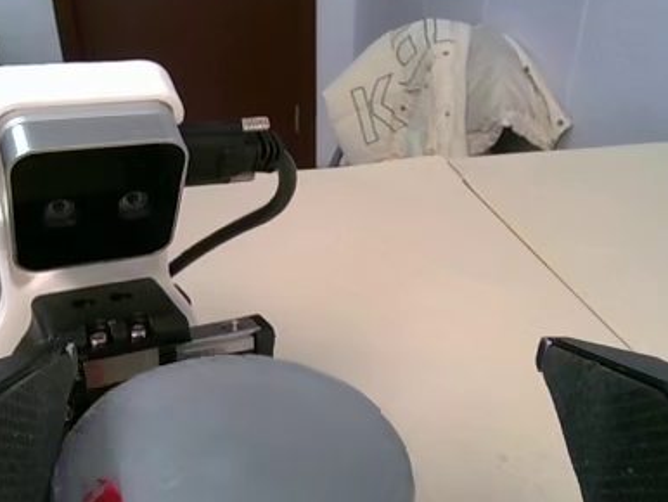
(1) depth from camera for the point at x=537, y=99
Reply in plain English.
Solution: In this image, the depth of the point at x=537, y=99 is roughly 1227 millimetres.
(2) depth from camera for the lid at x=227, y=475
Reply in plain English.
Solution: In this image, the depth of the lid at x=227, y=475 is roughly 87 millimetres.
(3) depth from camera for the point at x=265, y=405
Reply in plain English.
Solution: In this image, the depth of the point at x=265, y=405 is roughly 98 millimetres.
(4) depth from camera for the point at x=346, y=440
Reply in plain English.
Solution: In this image, the depth of the point at x=346, y=440 is roughly 95 millimetres.
(5) depth from camera for the point at x=101, y=402
Reply in plain English.
Solution: In this image, the depth of the point at x=101, y=402 is roughly 100 millimetres.
(6) depth from camera for the point at x=357, y=115
Reply in plain English.
Solution: In this image, the depth of the point at x=357, y=115 is roughly 1540 millimetres.
(7) What's the spatial distance between the point at x=649, y=468 and the lid at x=227, y=475? Reply in plain English.
Solution: A string stretched from the point at x=649, y=468 to the lid at x=227, y=475 would measure 50 millimetres.
(8) Give me the range from the camera to the point at x=649, y=468. Reply in plain English.
Solution: The point at x=649, y=468 lies at roughly 78 millimetres from the camera.
